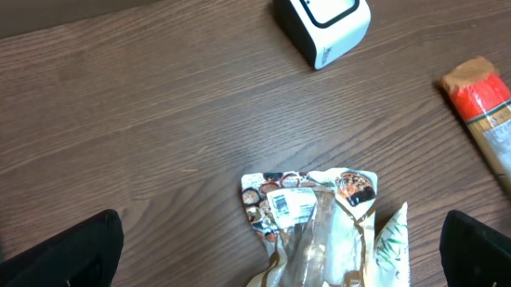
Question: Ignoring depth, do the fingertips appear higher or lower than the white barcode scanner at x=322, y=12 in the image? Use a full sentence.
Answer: In the image, the fingertips appear lower than the white barcode scanner at x=322, y=12.

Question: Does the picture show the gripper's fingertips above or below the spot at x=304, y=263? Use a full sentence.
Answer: The gripper's fingertips appear above the spot at x=304, y=263 in the picture.

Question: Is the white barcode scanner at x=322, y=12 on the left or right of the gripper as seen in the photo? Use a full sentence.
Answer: To bring the tool in line with the white barcode scanner at x=322, y=12, nudge it right.

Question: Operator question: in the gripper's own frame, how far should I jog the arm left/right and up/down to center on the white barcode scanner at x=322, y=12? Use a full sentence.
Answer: The in-plane displacement from the gripper axis to the white barcode scanner at x=322, y=12 amounts to 5.3 centimetres to the right and 3.1 centimetres up.

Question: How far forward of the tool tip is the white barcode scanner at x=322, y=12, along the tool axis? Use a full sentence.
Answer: In the gripper's forward direction, the gap from the tips to the white barcode scanner at x=322, y=12 measures 30.0 centimetres.

